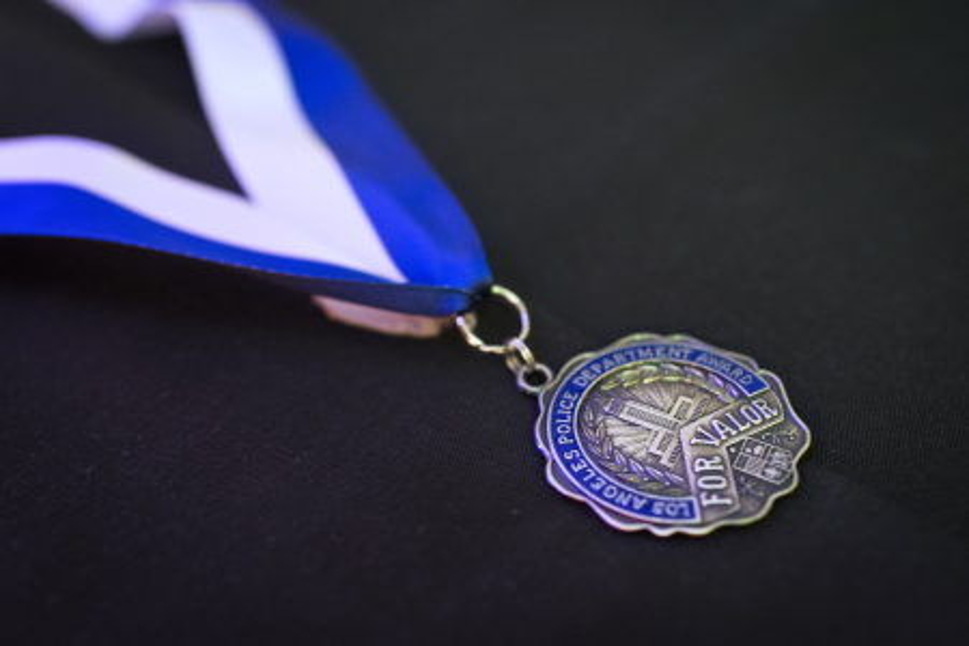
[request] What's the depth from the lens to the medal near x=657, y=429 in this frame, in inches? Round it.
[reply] 8in.
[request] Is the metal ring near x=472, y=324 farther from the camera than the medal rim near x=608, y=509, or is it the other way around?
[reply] The metal ring.
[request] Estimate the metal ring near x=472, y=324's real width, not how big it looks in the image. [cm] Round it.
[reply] 1cm.
